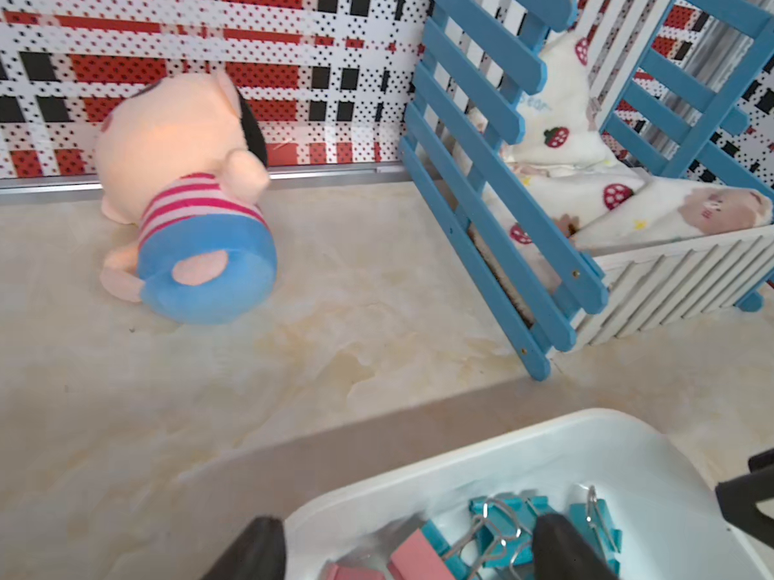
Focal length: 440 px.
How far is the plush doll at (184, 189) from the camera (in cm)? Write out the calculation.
Physical size ≈ 15.2 cm
Edges: (179, 75), (190, 323)
Size in the image = √((190 - 179)² + (323 - 75)²) = 248 px
Distance from the camera = focal length × physical size / size in the image = 440 × 15.2 / 248 = 27.0 cm
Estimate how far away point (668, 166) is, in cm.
51.2
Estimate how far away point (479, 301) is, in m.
0.378
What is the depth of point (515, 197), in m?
0.329
